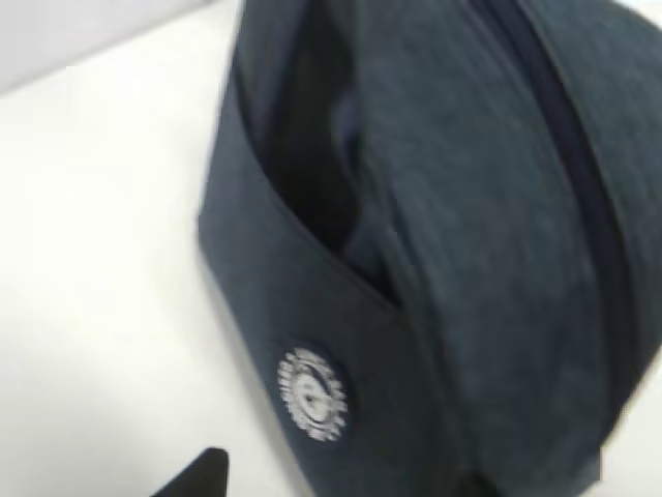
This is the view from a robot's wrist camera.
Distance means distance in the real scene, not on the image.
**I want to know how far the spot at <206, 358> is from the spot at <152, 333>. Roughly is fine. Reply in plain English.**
Estimated: 28 mm.

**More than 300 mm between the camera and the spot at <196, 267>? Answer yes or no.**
no

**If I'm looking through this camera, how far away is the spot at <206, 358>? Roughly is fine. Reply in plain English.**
It's 231 mm away.

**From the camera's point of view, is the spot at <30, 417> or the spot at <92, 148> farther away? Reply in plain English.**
The spot at <92, 148> is deeper.

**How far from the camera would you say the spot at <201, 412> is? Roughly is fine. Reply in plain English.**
About 218 mm.

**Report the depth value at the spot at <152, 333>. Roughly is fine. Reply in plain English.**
235 mm.

